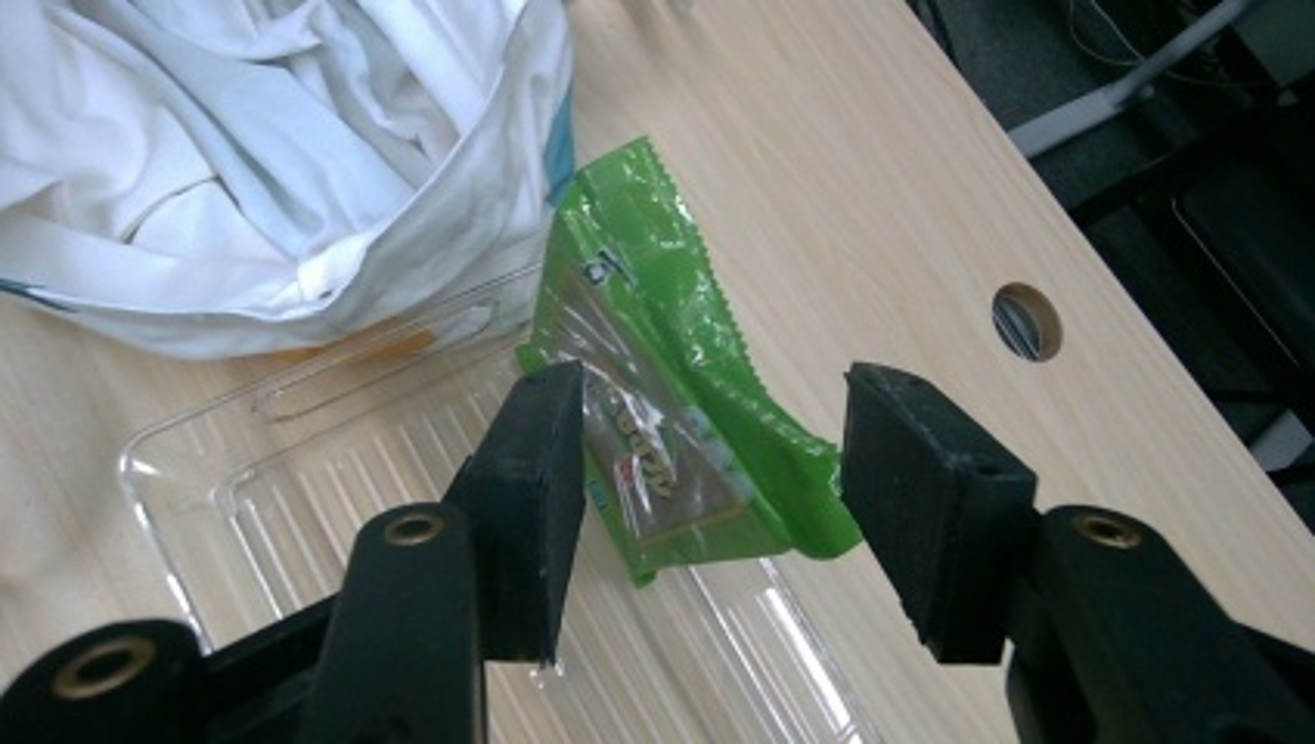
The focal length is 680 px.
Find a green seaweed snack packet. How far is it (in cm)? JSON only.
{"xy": [714, 478], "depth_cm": 17.6}
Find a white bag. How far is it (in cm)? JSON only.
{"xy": [286, 162], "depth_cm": 27.9}
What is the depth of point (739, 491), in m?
0.17
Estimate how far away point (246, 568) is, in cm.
25.2
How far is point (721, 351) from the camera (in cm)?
16.9
